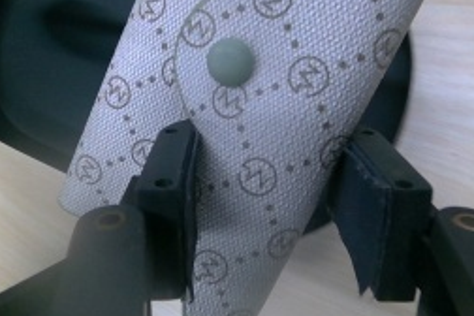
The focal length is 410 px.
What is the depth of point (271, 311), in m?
0.207
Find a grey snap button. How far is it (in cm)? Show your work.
Position in the image: (230, 57)
Opposite edges: (207, 62), (254, 62)
Span in the image = 254 - 207 = 47 px
True span ≈ 1.1 cm
Distance from the camera = focal length · true span / span in the image = 410 · 1.1 / 47 = 9.6 cm
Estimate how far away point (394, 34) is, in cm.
8.4
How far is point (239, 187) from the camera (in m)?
0.097
